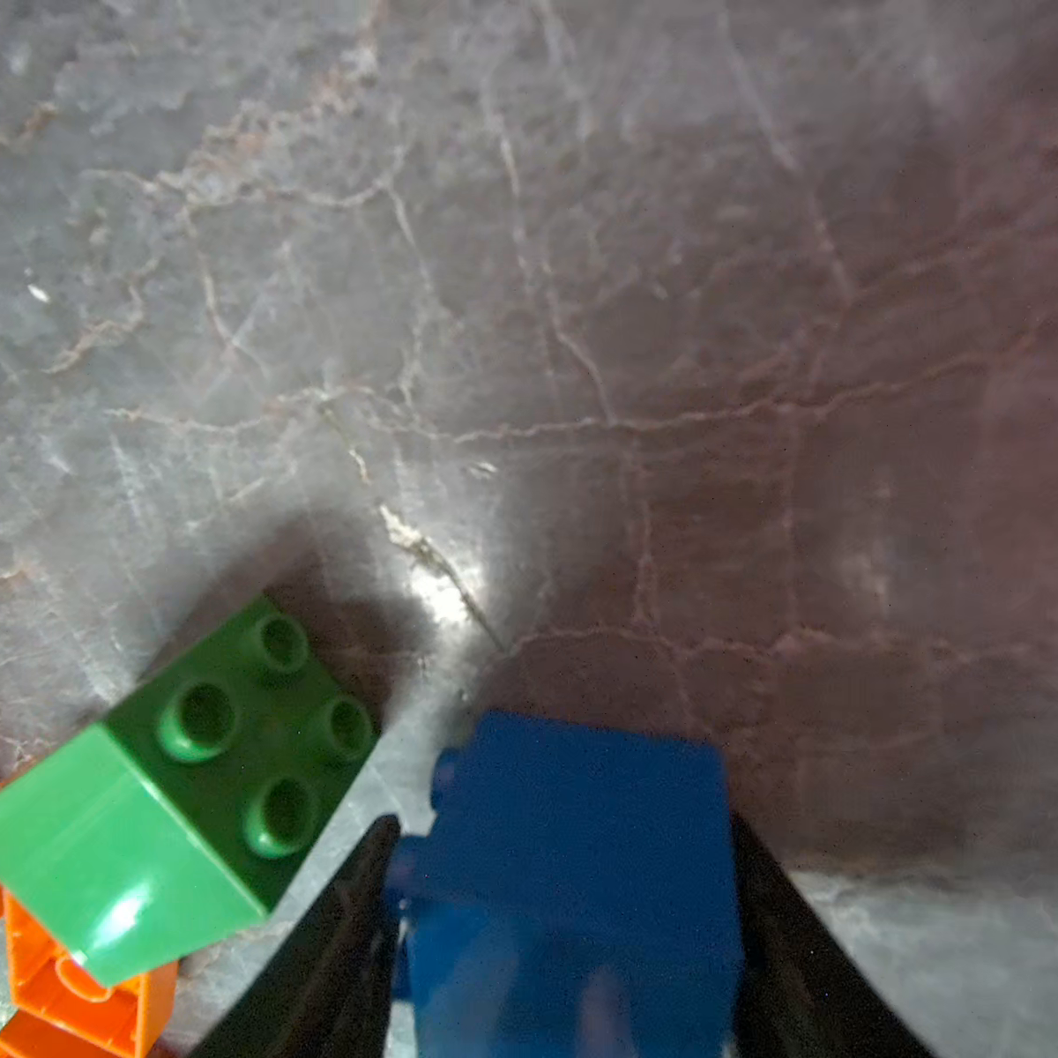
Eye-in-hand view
Prompt: In this photo, which edge of the blue block at (574, 843) faces toward the green block at (190, 787): left or right?
Response: Left

Prompt: To protect a centred gripper from the green block at (190, 787), on which side should a bumper pad go, left or right?
Response: Left

